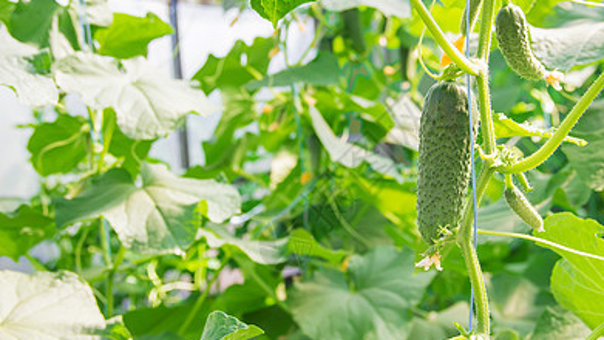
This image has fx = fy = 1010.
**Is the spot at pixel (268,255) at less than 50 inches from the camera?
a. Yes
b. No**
a

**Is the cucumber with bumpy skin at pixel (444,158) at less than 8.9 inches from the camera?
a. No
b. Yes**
a

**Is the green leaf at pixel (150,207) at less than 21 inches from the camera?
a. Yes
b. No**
b

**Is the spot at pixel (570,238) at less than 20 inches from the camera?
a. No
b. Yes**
a

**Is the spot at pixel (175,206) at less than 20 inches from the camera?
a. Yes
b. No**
b

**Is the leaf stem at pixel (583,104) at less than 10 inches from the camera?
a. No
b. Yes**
a

